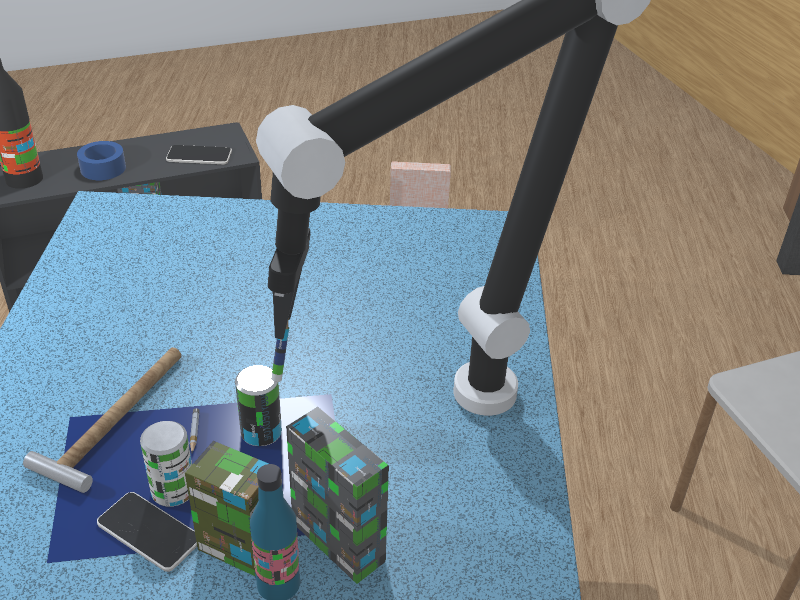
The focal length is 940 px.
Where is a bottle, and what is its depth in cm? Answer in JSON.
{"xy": [274, 538], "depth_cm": 120.2}
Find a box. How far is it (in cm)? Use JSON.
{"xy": [224, 503], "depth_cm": 124.4}
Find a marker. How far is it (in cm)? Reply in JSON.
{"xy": [280, 357], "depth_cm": 133.7}
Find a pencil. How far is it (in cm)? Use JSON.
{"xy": [194, 429], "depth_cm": 151.8}
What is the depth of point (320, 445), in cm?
123.7
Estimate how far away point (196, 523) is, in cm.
130.8
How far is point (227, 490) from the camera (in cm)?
122.4
